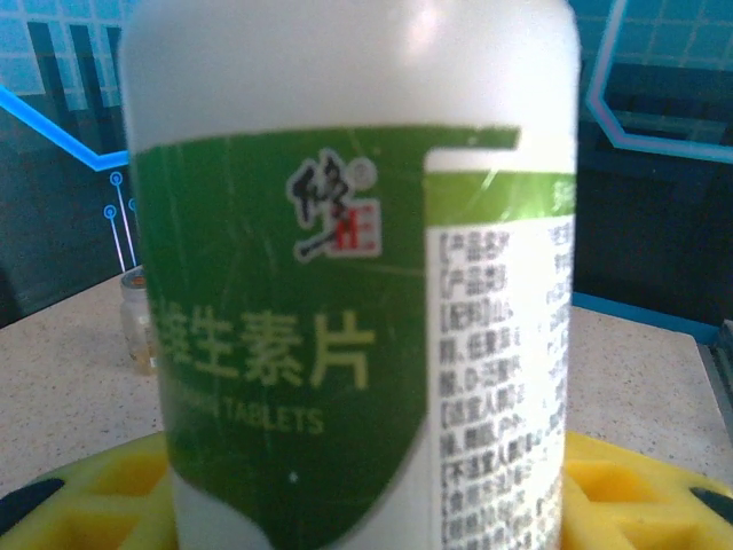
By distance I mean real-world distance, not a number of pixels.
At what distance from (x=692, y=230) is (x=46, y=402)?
2.391 feet

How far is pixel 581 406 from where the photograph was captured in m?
0.423

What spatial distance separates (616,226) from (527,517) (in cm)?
62.7

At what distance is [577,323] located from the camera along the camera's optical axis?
21.77 inches

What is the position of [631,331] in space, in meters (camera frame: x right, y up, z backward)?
(0.326, -0.070, -0.544)

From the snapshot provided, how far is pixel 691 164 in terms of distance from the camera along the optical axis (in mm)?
527

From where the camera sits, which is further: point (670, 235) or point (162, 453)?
point (670, 235)

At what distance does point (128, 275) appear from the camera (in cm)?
40.5

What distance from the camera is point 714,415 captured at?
42.2 cm

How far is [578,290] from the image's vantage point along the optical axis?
0.645 meters

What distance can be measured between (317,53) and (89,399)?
0.446m

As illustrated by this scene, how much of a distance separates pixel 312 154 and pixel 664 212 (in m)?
0.643

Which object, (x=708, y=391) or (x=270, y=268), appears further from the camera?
(x=708, y=391)

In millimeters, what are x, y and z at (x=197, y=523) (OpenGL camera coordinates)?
(-21, -32, -56)

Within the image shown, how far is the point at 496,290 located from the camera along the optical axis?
5.1 cm

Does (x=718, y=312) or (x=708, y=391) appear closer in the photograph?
(x=708, y=391)

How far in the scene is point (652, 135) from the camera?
533 mm

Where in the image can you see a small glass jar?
(140, 321)
